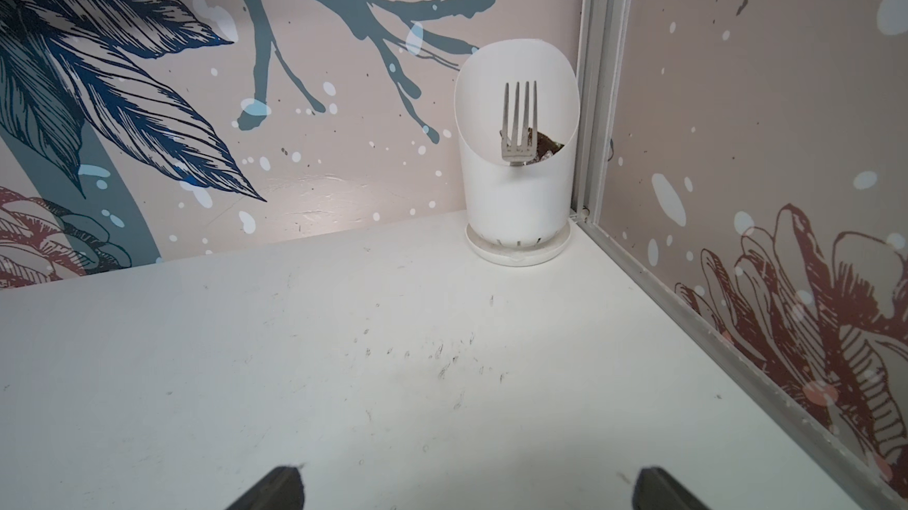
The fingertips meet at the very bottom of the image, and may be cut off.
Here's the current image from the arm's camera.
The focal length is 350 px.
Prompt: Left of the end effector or right of it, where's the fork near (x=518, y=148)?
Response: right

Prompt: How far is the fork near (x=518, y=148) beyond where the jaws currently end, along the gripper axis? Report lengths in cm.
Response: 26.5

Prompt: Check the wrist cam and decide if the hand goes up or down to aim at the fork near (x=518, y=148).
Response: up

